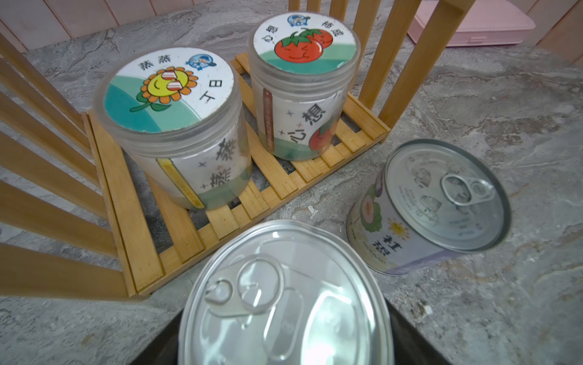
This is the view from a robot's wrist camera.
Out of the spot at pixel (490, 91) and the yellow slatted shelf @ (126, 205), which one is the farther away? the spot at pixel (490, 91)
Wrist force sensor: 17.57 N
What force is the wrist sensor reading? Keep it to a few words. 17.57 N
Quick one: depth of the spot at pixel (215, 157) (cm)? 13 cm
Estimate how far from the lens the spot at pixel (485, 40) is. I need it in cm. 34 cm
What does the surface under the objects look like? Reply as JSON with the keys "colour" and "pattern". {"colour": "grey", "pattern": "marbled"}
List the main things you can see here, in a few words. Cans, lidded jars, slatted wooden rack, pink case
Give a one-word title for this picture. Containers
